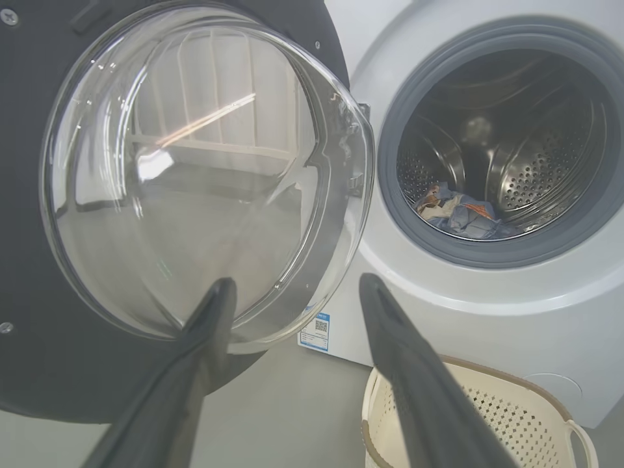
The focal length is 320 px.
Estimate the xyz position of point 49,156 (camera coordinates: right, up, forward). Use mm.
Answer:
(-152, 45, 179)

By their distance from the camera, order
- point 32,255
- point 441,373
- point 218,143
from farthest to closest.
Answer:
1. point 218,143
2. point 32,255
3. point 441,373

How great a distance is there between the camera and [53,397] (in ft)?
0.68

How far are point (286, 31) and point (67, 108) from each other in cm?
21.0

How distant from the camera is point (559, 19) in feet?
1.20

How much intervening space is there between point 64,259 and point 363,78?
16.84 inches

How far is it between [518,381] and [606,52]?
1.561 ft

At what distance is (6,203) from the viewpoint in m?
0.17

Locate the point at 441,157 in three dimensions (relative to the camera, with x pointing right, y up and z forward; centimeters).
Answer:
(32.1, 18.9, 80.1)

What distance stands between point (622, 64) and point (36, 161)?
1.871 feet

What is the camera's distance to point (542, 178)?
2.431ft

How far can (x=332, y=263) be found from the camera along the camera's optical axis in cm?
37.6

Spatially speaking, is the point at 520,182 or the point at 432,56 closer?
the point at 432,56

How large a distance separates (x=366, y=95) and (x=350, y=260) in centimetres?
26.3

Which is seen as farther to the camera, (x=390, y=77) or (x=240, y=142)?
(x=390, y=77)

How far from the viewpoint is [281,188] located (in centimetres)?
34.7

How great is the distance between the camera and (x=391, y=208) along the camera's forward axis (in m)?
0.53

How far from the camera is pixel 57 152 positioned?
18.1 cm

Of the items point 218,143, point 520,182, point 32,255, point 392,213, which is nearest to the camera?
point 32,255

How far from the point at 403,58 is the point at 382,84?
0.137 ft

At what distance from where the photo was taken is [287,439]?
54.1 centimetres

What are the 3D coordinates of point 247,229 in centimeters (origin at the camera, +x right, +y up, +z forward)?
(-6.5, 0.4, 32.3)
